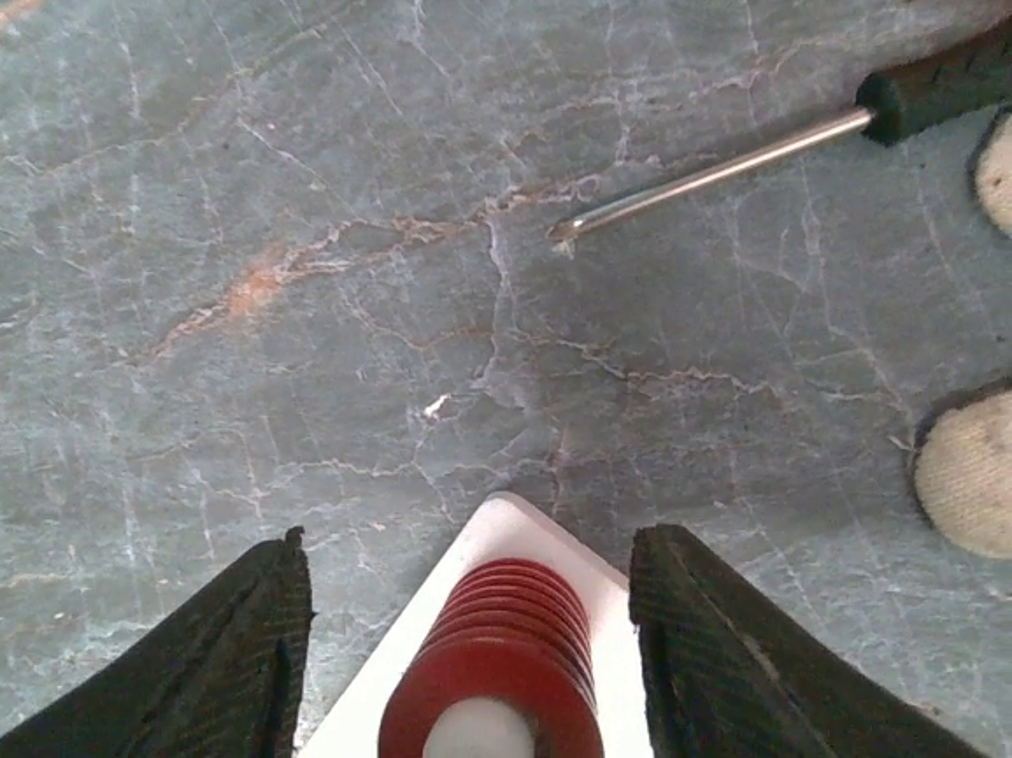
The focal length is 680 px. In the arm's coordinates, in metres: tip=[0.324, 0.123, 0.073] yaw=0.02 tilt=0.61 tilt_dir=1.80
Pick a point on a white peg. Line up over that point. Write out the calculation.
White peg: at (483, 732)
Where the gripper would land: (489, 519)
Gap right in the picture: about 0.005 m
Gap up in the picture: about -0.018 m
Picture right, in the arm's axes = (cos(yaw), sin(yaw)) = (cos(0.02), sin(0.02)) = (1.000, 0.020)
Picture up, in the arm's axes = (-sin(yaw), cos(yaw)) = (-0.020, 1.000)
Move = gap right * picture right + gap up * picture up = 0.005 * (1.000, 0.020) + (-0.018) * (-0.020, 1.000) = (0.005, -0.018) m
New position = tip + move = (0.324, 0.123) + (0.005, -0.018) = (0.329, 0.105) m
Distance to move = sqrt(0.005^2 + (-0.018)^2) = 0.019 m
Already lined up (within 0.02 m)? 0.019 < 0.02, so yes
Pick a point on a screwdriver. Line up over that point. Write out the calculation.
Screwdriver: at (735, 165)
Where the gripper would land: (489, 519)
Gap right in the picture: about 0.055 m
Gap up in the picture: about 0.076 m
Picture right, in the arm's axes = (cos(yaw), sin(yaw)) = (cos(0.02), sin(0.02)) = (1.000, 0.020)
Picture up, in the arm's axes = (-sin(yaw), cos(yaw)) = (-0.020, 1.000)
Move = gap right * picture right + gap up * picture up = 0.055 * (1.000, 0.020) + 0.076 * (-0.020, 1.000) = (0.053, 0.077) m
New position = tip + move = (0.324, 0.123) + (0.053, 0.077) = (0.377, 0.200) m
Distance to move = sqrt(0.053^2 + 0.077^2) = 0.093 m
Already lined up (within 0.02 m)? 0.093 >= 0.02, so no
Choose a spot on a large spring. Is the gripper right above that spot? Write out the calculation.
Large spring: at (495, 672)
Where the gripper would land: (489, 519)
Gap right in the picture: about 0.006 m
Gap up in the picture: about -0.012 m
Picture right, in the arm's axes = (cos(yaw), sin(yaw)) = (cos(0.02), sin(0.02)) = (1.000, 0.020)
Picture up, in the arm's axes = (-sin(yaw), cos(yaw)) = (-0.020, 1.000)
Move = gap right * picture right + gap up * picture up = 0.006 * (1.000, 0.020) + (-0.012) * (-0.020, 1.000) = (0.006, -0.012) m
New position = tip + move = (0.324, 0.123) + (0.006, -0.012) = (0.330, 0.111) m
Distance to move = sqrt(0.006^2 + (-0.012)^2) = 0.013 m
Lined up (within 0.02 m)? 0.013 < 0.02, so yes
